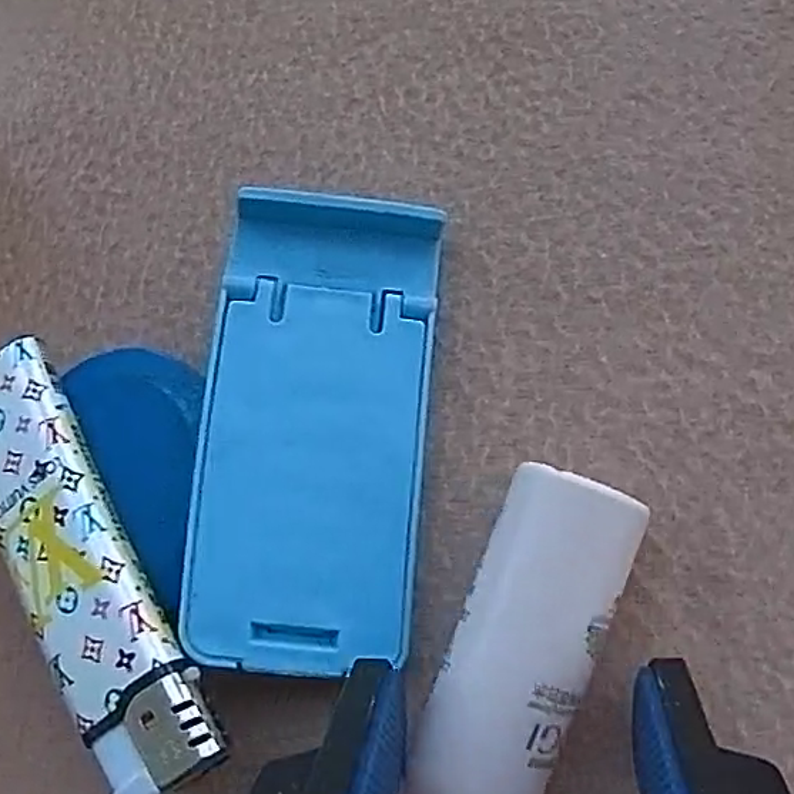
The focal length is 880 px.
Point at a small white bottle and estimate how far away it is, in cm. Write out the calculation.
Location: (555, 565)
Edge pixels: (433, 686), (564, 736)
Span in pixels = sqrt((564 - 433)^2 + (736 - 686)^2) = 140 px
Real span: about 1.9 cm
Distance from the camera = focal length * real span / span in pixels = 880 * 1.9 / 140 = 11.9 cm
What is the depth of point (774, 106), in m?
0.144
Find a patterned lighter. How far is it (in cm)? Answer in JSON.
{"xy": [127, 680], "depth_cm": 12.0}
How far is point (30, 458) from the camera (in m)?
0.129
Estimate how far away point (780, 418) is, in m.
0.133
